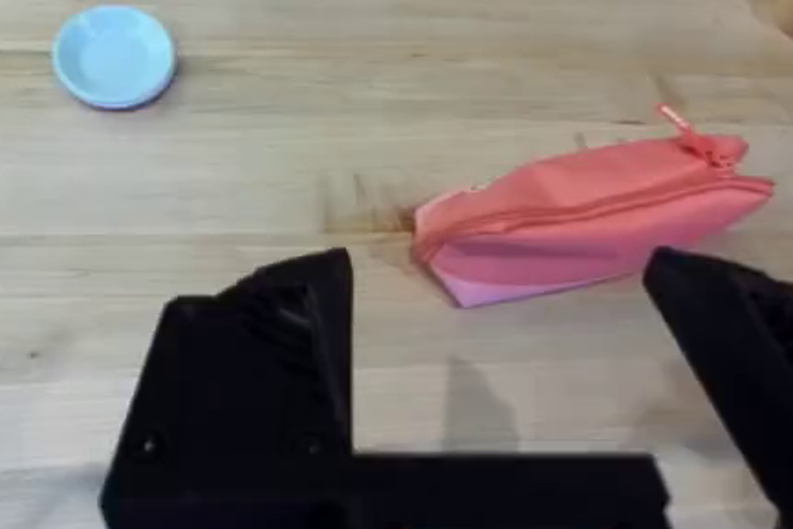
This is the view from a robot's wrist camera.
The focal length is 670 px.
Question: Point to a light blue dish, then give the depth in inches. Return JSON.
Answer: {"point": [112, 57], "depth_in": 18.3}

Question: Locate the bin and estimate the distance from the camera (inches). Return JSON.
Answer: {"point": null, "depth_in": null}

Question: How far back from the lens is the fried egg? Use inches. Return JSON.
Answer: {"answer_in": null}

